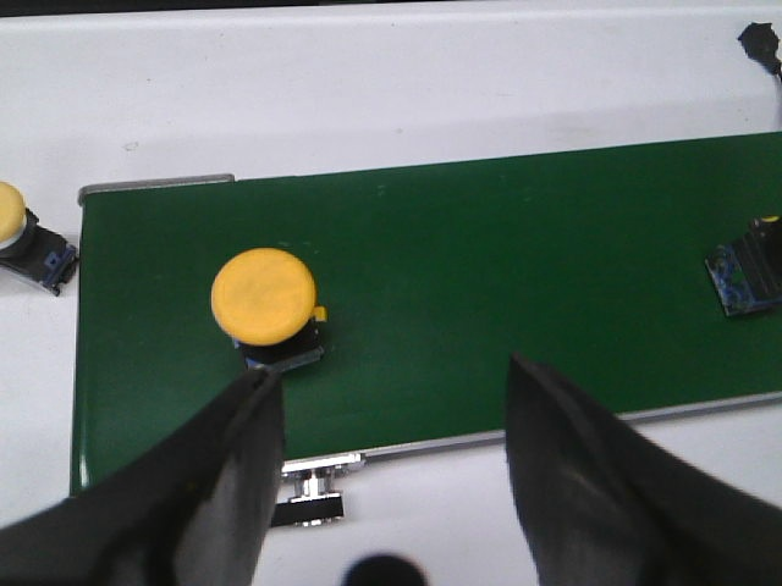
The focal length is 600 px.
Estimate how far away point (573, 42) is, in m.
0.461
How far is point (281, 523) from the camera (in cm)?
27.8
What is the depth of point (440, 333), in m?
0.297
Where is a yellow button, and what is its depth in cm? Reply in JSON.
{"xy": [264, 287], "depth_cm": 23.7}
